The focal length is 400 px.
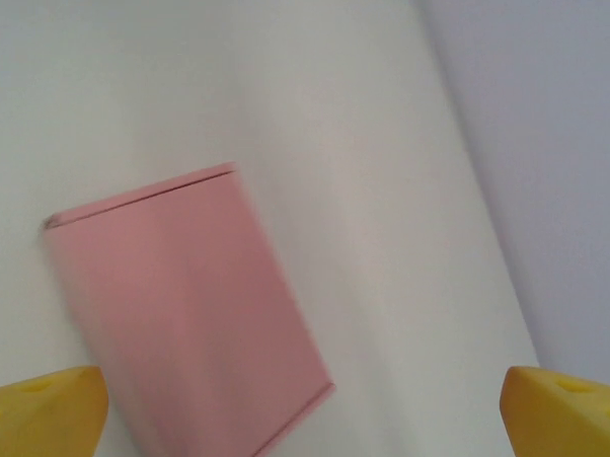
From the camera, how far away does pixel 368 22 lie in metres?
0.457

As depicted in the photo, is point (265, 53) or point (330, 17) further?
point (330, 17)

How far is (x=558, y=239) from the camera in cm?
49.5

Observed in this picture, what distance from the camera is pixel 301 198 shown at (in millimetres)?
325

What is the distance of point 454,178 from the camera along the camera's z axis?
49.9 centimetres

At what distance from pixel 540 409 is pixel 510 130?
1.668 ft

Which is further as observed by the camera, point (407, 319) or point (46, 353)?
point (407, 319)

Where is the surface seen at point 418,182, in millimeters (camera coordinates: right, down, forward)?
(128, -51, 444)

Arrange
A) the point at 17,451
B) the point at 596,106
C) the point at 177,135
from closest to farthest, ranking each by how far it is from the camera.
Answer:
the point at 17,451, the point at 177,135, the point at 596,106

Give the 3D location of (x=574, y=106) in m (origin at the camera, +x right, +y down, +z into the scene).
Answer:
(0.311, -0.140, 0.454)

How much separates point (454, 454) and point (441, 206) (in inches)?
10.19

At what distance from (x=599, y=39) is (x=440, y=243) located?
277 millimetres

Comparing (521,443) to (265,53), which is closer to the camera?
(521,443)

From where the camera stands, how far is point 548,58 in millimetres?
462

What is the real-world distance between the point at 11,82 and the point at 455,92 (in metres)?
0.511

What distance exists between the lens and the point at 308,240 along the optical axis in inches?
12.55

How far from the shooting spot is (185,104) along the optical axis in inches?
10.85

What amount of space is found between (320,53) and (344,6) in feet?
0.292

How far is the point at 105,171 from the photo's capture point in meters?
0.229

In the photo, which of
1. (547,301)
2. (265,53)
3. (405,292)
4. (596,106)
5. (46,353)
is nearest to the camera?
(46,353)

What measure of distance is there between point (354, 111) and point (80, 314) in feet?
0.997

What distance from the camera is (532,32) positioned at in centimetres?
46.9

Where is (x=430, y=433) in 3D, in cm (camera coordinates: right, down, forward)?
(11.4, 18.7, 35.6)
